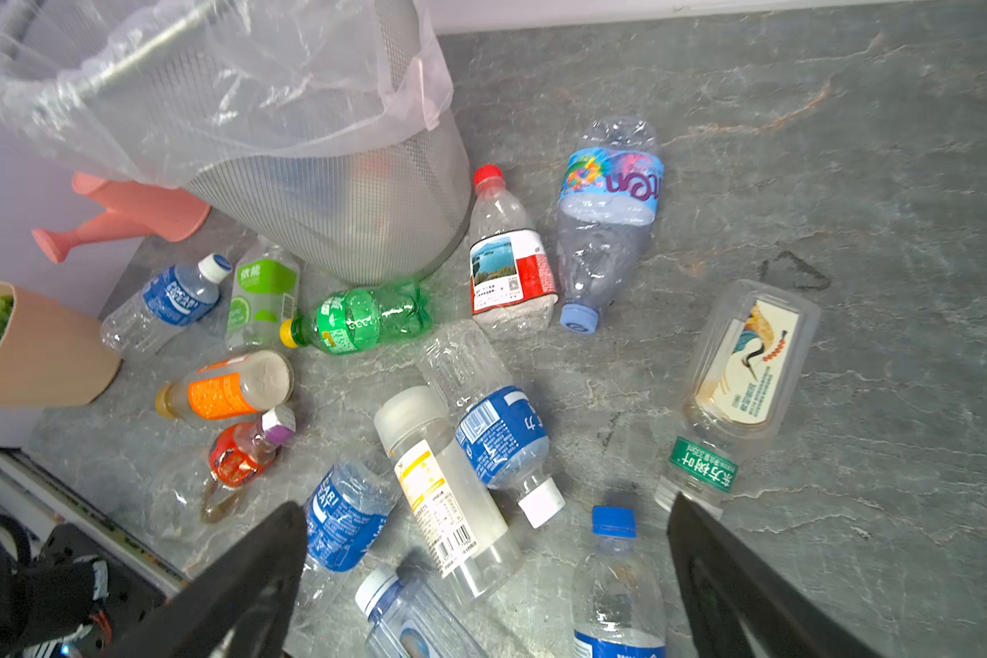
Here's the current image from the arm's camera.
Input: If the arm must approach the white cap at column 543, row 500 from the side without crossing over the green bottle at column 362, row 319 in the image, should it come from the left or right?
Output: Right.
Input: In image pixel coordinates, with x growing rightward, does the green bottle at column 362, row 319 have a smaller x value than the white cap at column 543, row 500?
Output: Yes.
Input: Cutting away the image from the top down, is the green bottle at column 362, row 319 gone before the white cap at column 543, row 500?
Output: Yes.
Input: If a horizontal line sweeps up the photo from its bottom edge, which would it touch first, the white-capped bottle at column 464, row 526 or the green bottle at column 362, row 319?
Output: The white-capped bottle.
